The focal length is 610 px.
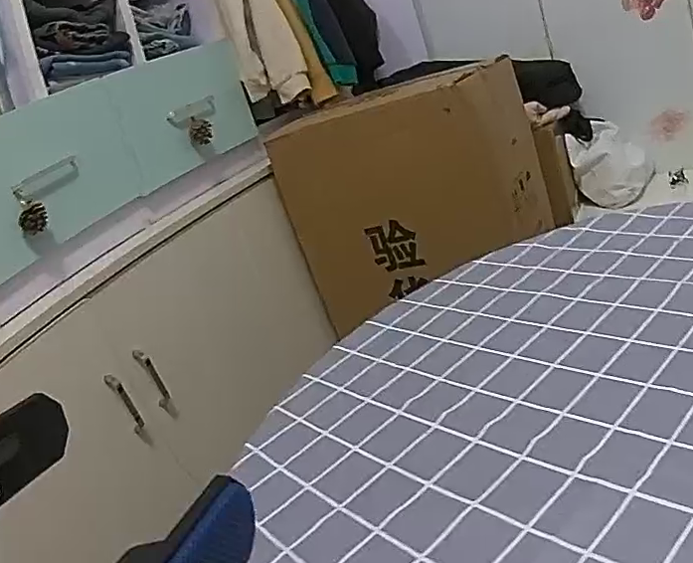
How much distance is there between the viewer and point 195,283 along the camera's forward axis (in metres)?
1.062

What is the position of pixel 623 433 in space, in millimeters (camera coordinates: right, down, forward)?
(137, 77, 279)

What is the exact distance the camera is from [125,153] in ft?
3.495

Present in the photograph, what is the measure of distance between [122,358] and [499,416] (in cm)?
73.1

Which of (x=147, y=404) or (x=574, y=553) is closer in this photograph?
(x=574, y=553)

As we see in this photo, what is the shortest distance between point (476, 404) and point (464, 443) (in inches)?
1.44

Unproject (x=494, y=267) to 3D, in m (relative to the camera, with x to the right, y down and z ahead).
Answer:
(0.130, -0.013, 0.530)

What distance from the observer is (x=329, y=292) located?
1.302 metres

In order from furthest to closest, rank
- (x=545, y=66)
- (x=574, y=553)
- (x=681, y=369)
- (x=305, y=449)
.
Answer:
(x=545, y=66)
(x=305, y=449)
(x=681, y=369)
(x=574, y=553)

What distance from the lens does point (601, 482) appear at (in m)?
0.255

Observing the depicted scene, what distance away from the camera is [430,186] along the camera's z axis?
3.545 ft

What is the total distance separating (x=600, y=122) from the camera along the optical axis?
144.4 centimetres

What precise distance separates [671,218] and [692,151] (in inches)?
47.16

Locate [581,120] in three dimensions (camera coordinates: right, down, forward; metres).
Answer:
(0.573, -0.411, 1.422)

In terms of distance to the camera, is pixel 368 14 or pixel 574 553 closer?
pixel 574 553

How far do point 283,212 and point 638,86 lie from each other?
0.986 meters

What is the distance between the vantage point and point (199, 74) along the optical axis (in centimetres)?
121.1

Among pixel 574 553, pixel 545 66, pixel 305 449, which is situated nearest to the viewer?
pixel 574 553

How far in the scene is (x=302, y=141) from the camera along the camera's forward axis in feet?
3.794

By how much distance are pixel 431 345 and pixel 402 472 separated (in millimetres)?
134

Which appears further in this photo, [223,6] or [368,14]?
[368,14]

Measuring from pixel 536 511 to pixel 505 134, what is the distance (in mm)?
963

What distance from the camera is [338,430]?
1.263 feet
